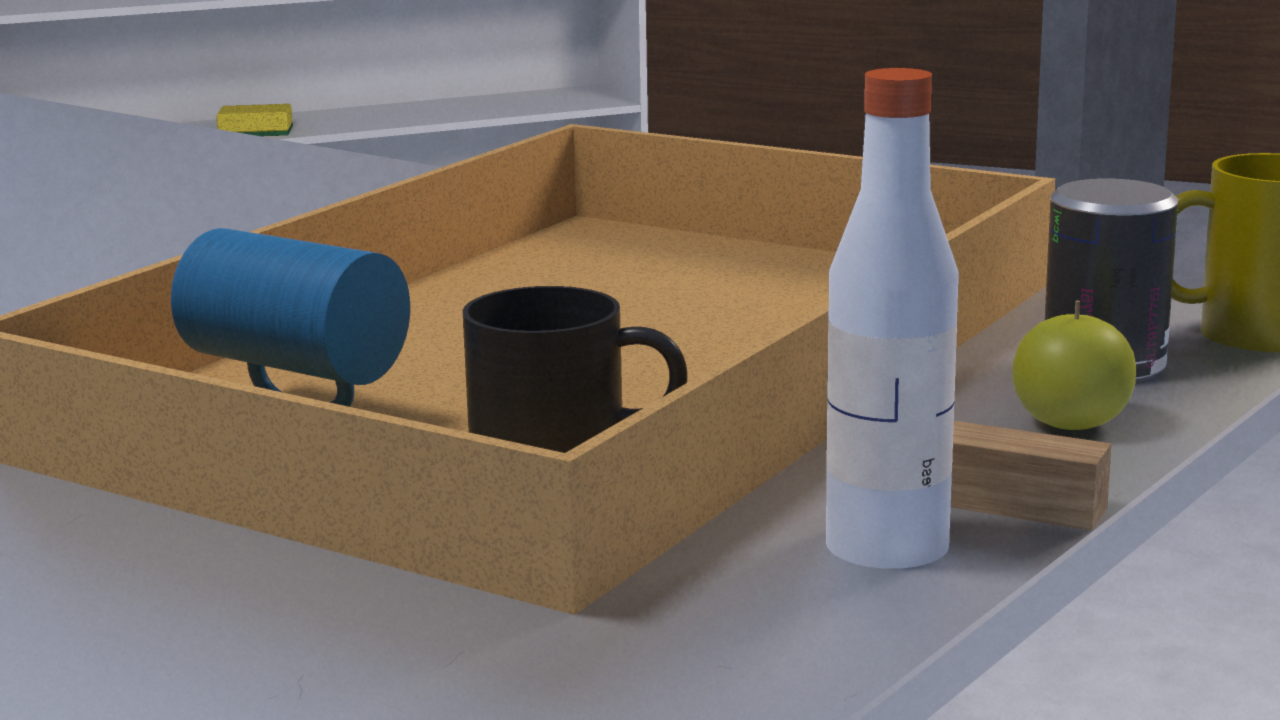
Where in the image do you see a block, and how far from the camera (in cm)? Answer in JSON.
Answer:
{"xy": [1030, 475], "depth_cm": 97.7}

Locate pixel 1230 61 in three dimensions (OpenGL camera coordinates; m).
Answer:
(1.337, 0.676, -4.446)

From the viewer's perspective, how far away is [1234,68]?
4447 mm

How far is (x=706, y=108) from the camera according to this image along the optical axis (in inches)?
197.07

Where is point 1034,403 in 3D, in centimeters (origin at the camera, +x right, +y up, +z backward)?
(21.8, -2.4, -108.6)

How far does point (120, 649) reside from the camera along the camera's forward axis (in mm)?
869

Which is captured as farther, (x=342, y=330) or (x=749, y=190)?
(x=749, y=190)

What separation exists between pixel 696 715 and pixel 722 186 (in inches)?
28.99

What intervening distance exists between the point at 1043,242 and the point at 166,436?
0.634 meters

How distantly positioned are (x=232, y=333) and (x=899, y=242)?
393 millimetres

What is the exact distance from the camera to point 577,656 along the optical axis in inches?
33.63

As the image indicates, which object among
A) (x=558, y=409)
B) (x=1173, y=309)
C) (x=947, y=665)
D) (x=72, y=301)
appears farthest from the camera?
(x=1173, y=309)

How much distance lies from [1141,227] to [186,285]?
0.546 metres

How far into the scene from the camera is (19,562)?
959 mm

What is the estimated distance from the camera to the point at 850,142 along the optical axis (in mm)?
4875

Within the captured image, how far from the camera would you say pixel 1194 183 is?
4.554m

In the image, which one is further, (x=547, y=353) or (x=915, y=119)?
(x=547, y=353)

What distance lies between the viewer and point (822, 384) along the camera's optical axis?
108.0cm
